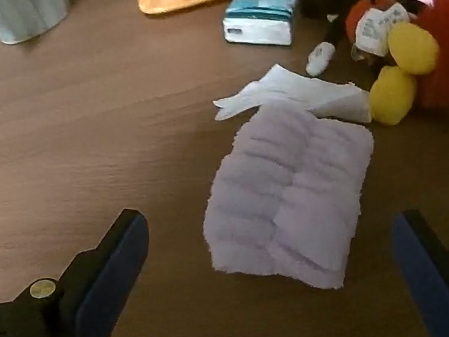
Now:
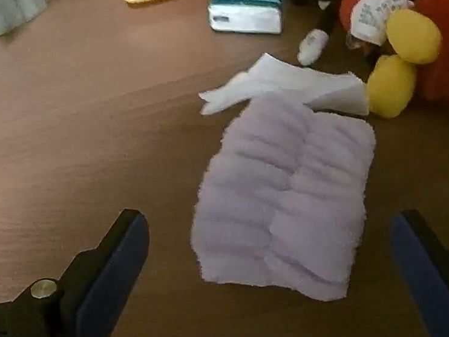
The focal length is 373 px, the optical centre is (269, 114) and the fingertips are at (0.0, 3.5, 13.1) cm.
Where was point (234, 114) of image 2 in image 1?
[244, 119]
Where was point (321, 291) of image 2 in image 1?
[319, 279]
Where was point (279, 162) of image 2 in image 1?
[283, 161]
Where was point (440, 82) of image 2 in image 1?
[438, 92]
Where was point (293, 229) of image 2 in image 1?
[294, 221]
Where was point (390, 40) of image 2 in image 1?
[391, 52]
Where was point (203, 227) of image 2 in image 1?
[213, 220]
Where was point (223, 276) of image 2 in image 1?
[231, 266]
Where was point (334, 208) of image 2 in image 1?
[331, 202]
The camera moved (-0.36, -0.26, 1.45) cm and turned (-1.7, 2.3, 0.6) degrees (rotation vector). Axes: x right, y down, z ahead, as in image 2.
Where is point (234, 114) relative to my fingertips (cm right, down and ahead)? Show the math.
In image 1: (244, 119)
Lens distortion: small
Without the rotation = (244, 119) rotated by (1.7, -2.3, -0.6) degrees = (229, 108)
Parallax in y = 108 - 114 = -6 px, too small to triangulate
Estimated depth ≈ 21.1 cm
Right of the camera = (x - centre x) · depth / focal length = (234 - 269) · 21.1 / 373 = -2.0 cm
Down from the camera = (y - centre y) · depth / focal length = (114 - 114) · 21.1 / 373 = 0.0 cm
Offset = (right, down, depth) - fingertips = (-2.0, 0.0, 21.1) - (0.0, 3.5, 13.1) = (-2.0, -3.5, 8.0) cm
Between the fingers? no
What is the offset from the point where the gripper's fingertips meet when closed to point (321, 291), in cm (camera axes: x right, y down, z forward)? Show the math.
In image 1: (319, 279)
Lens distortion: large, but it mostly cancels out here
Without the rotation = (319, 279) rotated by (1.7, -2.3, -0.6) degrees = (305, 265)
Parallax in y = 265 - 291 = -26 px
Pixels from centre = 265 - 114 = 151 px
Depth = (focal length · move down - pixels from centre · move ahead) / parallax = (373 · (-0.26) - 151 · 1.45) / (-26) = (-96.98 - 218.95) / (-26) = -315.93 / (-26) = 12.2 cm
Right of the camera ≈ 1.9 cm
Down from the camera ≈ 6.3 cm
Offset = (right, down, depth) - fingertips = (1.9, 6.3, 12.2) - (0.0, 3.5, 13.1) = (1.9, 2.8, -0.9) cm
Between the fingers? no
